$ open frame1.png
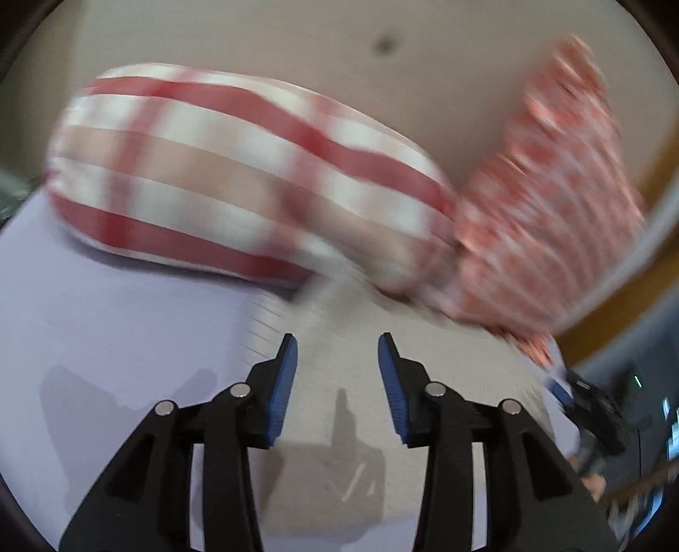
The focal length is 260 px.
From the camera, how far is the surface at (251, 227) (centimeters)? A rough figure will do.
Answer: 17 centimeters
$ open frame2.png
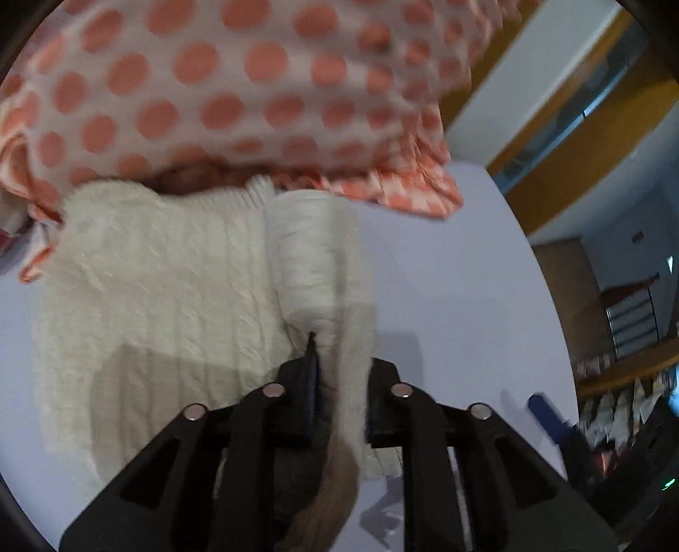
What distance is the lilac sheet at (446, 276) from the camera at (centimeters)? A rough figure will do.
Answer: 25 centimeters
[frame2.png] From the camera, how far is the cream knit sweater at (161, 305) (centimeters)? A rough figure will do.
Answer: 12 centimeters
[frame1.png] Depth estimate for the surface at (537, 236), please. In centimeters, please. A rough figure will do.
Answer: 24 centimeters
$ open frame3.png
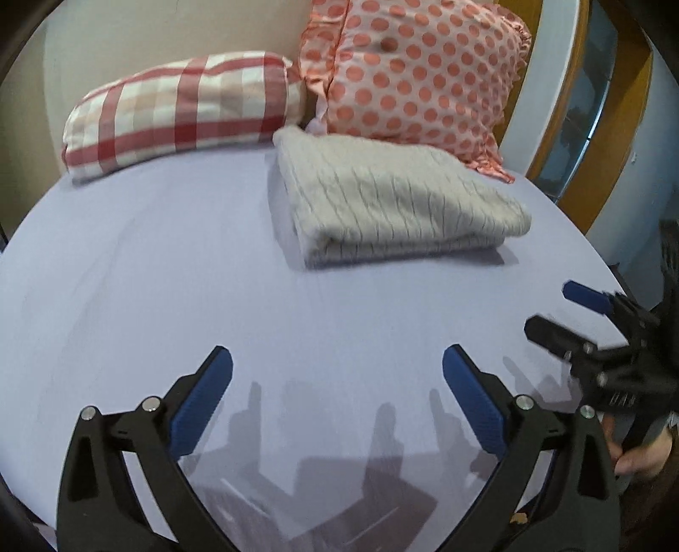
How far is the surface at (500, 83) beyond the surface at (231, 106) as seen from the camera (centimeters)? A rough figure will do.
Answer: 7 centimeters
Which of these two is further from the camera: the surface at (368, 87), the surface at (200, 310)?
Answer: The surface at (368, 87)
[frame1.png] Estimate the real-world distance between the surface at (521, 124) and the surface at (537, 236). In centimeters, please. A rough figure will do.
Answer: 14 centimeters
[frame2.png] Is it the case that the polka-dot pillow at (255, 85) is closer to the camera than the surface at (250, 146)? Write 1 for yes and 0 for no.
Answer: 1
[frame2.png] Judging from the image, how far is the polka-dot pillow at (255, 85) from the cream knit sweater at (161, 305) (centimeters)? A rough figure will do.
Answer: 14 centimeters
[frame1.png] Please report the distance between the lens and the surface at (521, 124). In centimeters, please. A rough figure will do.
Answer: 22 centimeters
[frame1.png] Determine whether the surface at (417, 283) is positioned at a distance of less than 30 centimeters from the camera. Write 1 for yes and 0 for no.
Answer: 1
